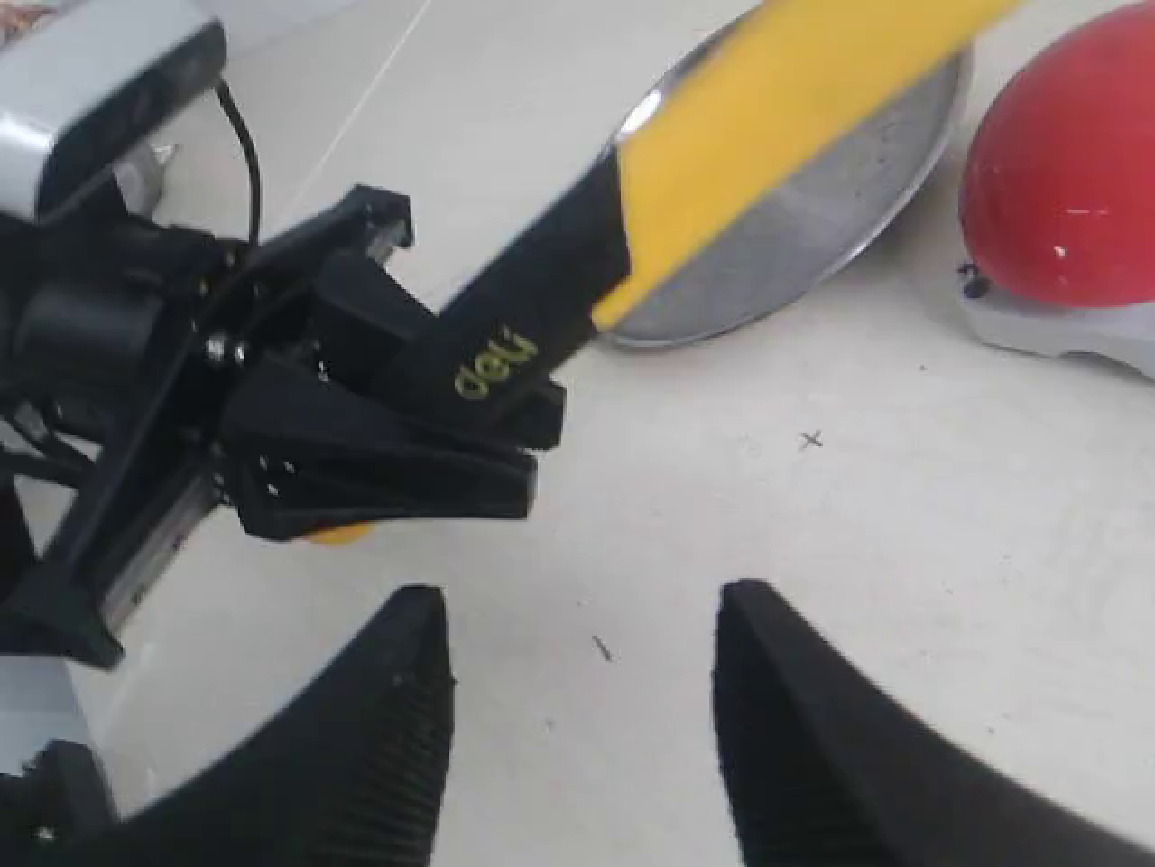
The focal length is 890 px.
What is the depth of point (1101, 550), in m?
0.231
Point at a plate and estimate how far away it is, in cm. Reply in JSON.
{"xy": [849, 208], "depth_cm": 35.5}
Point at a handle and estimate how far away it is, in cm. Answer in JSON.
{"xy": [776, 100], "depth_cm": 14.4}
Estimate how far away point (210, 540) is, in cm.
59.4
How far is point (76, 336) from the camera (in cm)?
21.5
